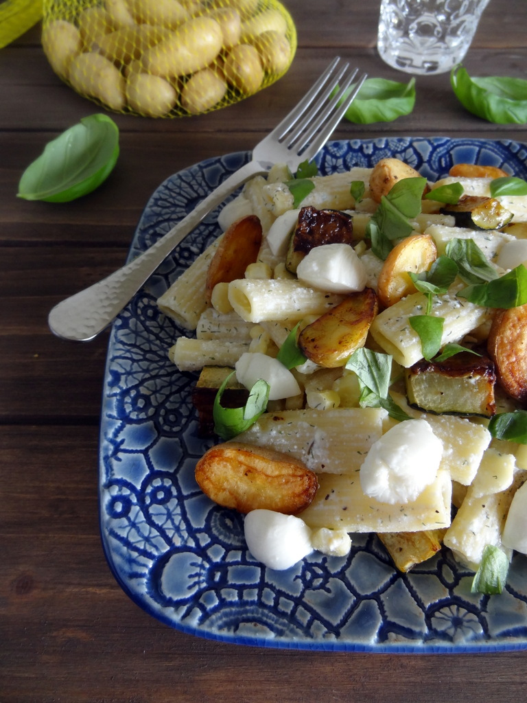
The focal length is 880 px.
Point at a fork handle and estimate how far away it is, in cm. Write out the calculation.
Pixel: (136, 272)
Edge pixels: (58, 335), (259, 165)
Size in pixels = √((259 − 58)² + (335 − 165)²) = 263 px
Physical size ≈ 10.3 cm
Depth = focal length × physical size / size in pixels = 880 × 10.3 / 263 = 34.5 cm
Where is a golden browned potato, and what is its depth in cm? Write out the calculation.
Pixel: (256, 479)
Edge pixels: (197, 468), (316, 491)
Size in pixels = √((316 − 197)² + (491 − 468)²) = 121 px
Physical size ≈ 4.0 cm
Depth = focal length × physical size / size in pixels = 880 × 4.0 / 121 = 29.1 cm
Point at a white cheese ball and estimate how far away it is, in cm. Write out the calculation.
Pixel: (401, 463)
Edge pixels: (371, 497), (431, 428)
Size in pixels = √((431 − 371)² + (497 − 428)²) = 91 px
Physical size ≈ 2.8 cm
Depth = focal length × physical size / size in pixels = 880 × 2.8 / 91 = 27.1 cm
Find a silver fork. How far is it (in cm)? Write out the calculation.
Pixel: (264, 154)
Edge pixels: (56, 334), (365, 76)
Size in pixels = √((365 − 56)² + (334 − 76)²) = 403 px
Physical size ≈ 17.8 cm
Depth = focal length × physical size / size in pixels = 880 × 17.8 / 403 = 38.9 cm
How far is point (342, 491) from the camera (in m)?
0.29
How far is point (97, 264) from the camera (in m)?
0.42
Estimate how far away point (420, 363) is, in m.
0.29
